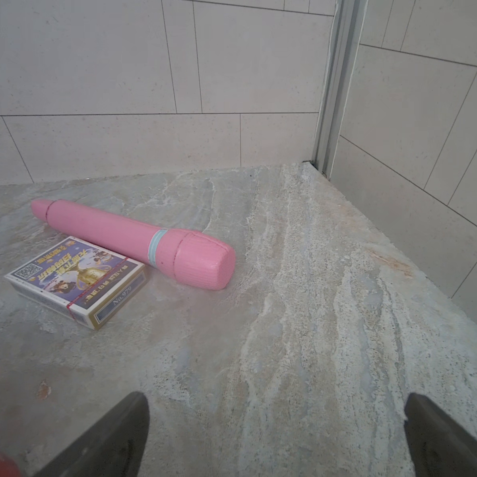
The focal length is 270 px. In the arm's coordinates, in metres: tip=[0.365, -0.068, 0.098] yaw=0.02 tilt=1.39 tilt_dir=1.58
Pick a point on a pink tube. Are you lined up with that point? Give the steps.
Pink tube: pixel (137, 243)
Going straight down, the gripper lands: below the picture
Offset right in the picture ≈ -0.124 m
Offset up in the picture ≈ 0.151 m
Picture right, in the arm's axes = (cos(yaw), sin(yaw)) = (cos(0.02), sin(0.02)) = (1.000, 0.020)
Picture up, in the arm's axes = (-sin(yaw), cos(yaw)) = (-0.020, 1.000)
Move = offset right × picture right + offset up × picture up = -0.124 × (1.000, 0.020) + 0.151 × (-0.020, 1.000) = (-0.127, 0.149) m
New position = tip + move = (0.365, -0.068) + (-0.127, 0.149) = (0.238, 0.081) m
Length of the move = √((-0.127)² + 0.149²) = 0.196 m
Lined up (within 0.02 m)? 0.196 ≥ 0.02, so no
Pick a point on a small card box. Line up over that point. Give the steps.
Small card box: pixel (77, 281)
Going straight down, the gripper lands: below the picture
Offset right in the picture ≈ -0.161 m
Offset up in the picture ≈ 0.114 m
Picture right, in the arm's axes = (cos(yaw), sin(yaw)) = (cos(0.02), sin(0.02)) = (1.000, 0.020)
Picture up, in the arm's axes = (-sin(yaw), cos(yaw)) = (-0.020, 1.000)
Move = offset right × picture right + offset up × picture up = -0.161 × (1.000, 0.020) + 0.114 × (-0.020, 1.000) = (-0.163, 0.111) m
New position = tip + move = (0.365, -0.068) + (-0.163, 0.111) = (0.202, 0.043) m
Length of the move = √((-0.163)² + 0.111²) = 0.197 m
Lined up already (within 0.02 m)? 0.197 ≥ 0.02, so no
